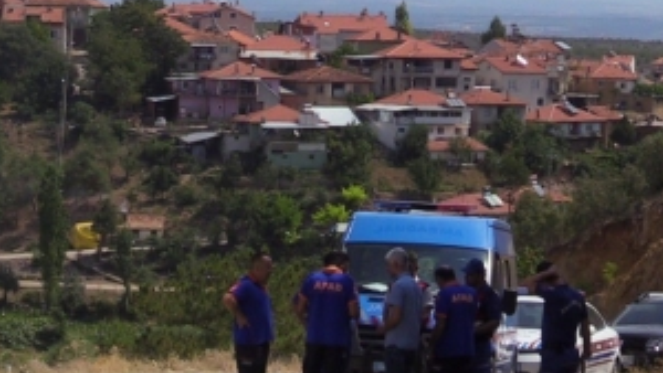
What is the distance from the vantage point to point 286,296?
3325 cm

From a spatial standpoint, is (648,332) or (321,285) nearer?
(321,285)

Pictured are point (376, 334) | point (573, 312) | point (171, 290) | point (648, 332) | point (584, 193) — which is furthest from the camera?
point (584, 193)

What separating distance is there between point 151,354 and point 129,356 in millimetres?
365

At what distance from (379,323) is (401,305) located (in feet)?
11.2

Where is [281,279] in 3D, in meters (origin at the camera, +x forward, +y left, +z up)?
(35.25, 1.02, -1.89)

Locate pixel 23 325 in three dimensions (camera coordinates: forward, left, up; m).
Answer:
(60.96, 10.94, -4.94)

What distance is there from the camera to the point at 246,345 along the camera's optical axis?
1641cm

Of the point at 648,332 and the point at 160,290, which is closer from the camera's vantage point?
the point at 648,332

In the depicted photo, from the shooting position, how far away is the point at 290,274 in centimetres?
3635

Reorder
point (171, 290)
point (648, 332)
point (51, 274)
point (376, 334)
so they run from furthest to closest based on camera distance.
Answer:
point (51, 274) → point (171, 290) → point (648, 332) → point (376, 334)

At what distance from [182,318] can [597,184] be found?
2327 centimetres

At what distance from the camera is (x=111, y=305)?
69.4 m

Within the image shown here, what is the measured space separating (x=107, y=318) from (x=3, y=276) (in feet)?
32.3

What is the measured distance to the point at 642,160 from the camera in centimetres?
5070

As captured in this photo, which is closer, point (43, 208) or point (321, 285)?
point (321, 285)

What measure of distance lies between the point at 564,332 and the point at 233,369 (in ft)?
41.0

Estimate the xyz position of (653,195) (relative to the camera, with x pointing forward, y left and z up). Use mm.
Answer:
(49822, -9168, -256)

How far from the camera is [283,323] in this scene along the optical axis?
31196 millimetres

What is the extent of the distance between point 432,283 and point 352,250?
1.04 m

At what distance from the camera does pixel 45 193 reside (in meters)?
77.4

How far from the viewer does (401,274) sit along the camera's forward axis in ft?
53.9

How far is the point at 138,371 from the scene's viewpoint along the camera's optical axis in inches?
986
